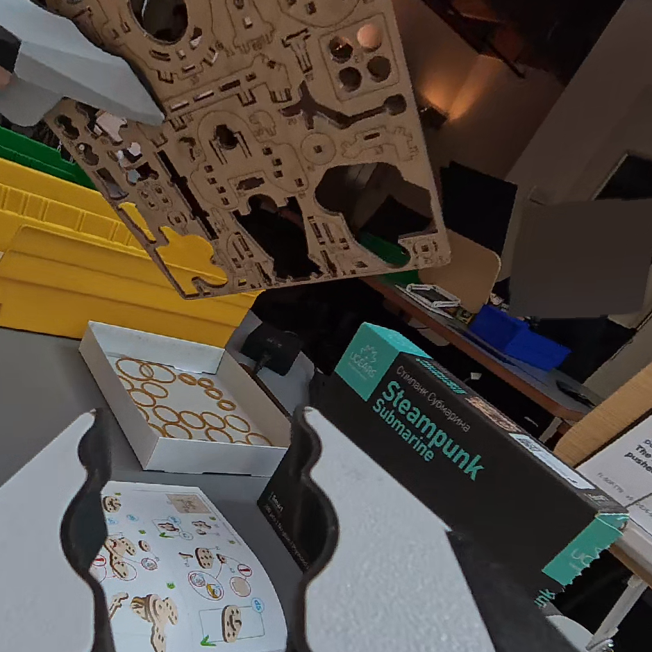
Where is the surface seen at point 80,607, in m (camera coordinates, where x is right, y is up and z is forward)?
(-0.034, -0.039, 0.066)

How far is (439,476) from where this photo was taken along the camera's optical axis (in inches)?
13.29

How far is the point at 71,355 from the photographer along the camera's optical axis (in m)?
0.511

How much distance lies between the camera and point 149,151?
0.278 metres

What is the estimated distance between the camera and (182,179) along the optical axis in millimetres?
289

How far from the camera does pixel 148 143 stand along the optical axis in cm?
27.5

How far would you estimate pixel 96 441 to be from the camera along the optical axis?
0.112 m

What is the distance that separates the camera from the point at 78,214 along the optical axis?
0.679m

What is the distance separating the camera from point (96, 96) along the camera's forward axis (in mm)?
245

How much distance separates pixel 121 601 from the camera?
26.1cm
